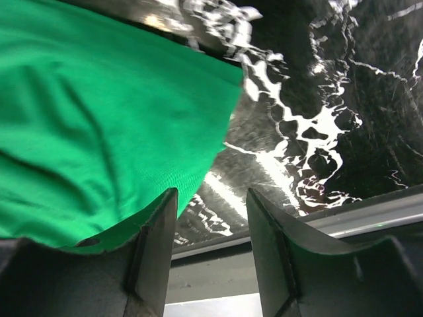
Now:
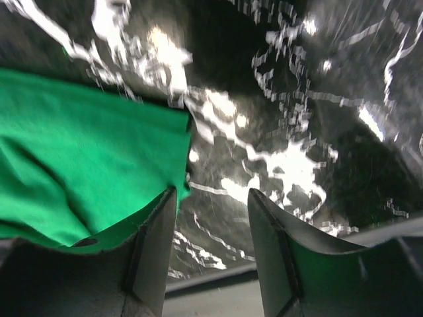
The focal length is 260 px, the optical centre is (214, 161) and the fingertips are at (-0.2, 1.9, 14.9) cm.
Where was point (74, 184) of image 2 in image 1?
[111, 134]
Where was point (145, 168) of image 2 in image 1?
[197, 117]
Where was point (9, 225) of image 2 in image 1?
[39, 171]
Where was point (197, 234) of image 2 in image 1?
[215, 197]
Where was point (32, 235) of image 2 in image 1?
[61, 180]
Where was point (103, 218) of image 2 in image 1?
[133, 172]
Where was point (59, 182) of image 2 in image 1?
[97, 128]
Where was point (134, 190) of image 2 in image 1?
[178, 139]
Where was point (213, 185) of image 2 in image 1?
[243, 145]
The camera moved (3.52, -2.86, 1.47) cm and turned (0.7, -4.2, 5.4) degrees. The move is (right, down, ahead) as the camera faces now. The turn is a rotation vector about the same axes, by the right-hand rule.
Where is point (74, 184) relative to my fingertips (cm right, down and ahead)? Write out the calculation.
Match in image 1: (111, 134)
Lens distortion: small
Corrected for the turn = (111, 134) rotated by (-0.7, 4.2, -5.4) degrees = (131, 147)
Disparity in x = 131 - 74 = 57 px
Pixels from centre = 131 - 214 = -83 px
Depth = (focal length × move right - pixels from centre × move ahead) / disparity = (260 × 3.52 - (-83) × 1.47) / 57 = (915.2 - (-122.01)) / 57 = 1037.21 / 57 = 18.2 cm
Right of the camera = (x - centre x) × depth / focal length = (74 - 214) × 18.2 / 260 = -9.8 cm
Down from the camera = (y - centre y) × depth / focal length = (184 - 161) × 18.2 / 260 = 1.6 cm
Offset = (right, down, depth) - fingertips = (-9.8, 1.6, 18.2) - (-0.2, 1.9, 14.9) = (-9.6, -0.3, 3.3) cm
Would closing now pinch that exact spot? no
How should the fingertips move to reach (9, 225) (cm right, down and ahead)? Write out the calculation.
Match in image 1: (39, 171)
Lens distortion: small
Corrected for the turn = (39, 171) rotated by (-0.7, 4.2, -5.4) degrees = (67, 189)
Disparity in x = 67 - 9 = 58 px
Pixels from centre = 67 - 214 = -147 px
Depth = (focal length × move right - pixels from centre × move ahead) / disparity = (260 × 3.52 - (-147) × 1.47) / 58 = (915.2 - (-216.09)) / 58 = 1131.29 / 58 = 19.5 cm
Right of the camera ≈ -15.6 cm
Down from the camera ≈ 4.9 cm
Offset = (right, down, depth) - fingertips = (-15.6, 4.9, 19.5) - (-0.2, 1.9, 14.9) = (-15.4, 3.0, 4.6) cm
Would closing now pinch that exact spot? no
